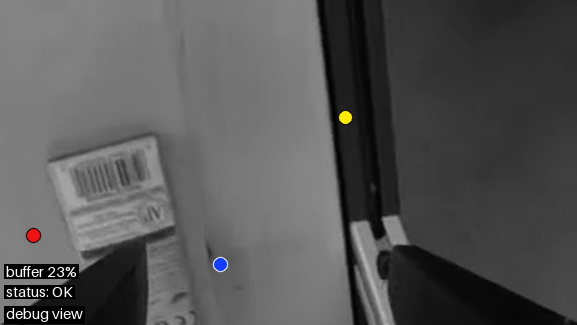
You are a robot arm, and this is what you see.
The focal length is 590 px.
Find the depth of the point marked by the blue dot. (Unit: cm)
The camera is 22.0 cm from the point marked by the blue dot.
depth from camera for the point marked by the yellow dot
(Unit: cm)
I'd say 21.8 cm.
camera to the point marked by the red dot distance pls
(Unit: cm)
Maybe 20.3 cm.
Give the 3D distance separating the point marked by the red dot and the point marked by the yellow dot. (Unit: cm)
~12.1 cm
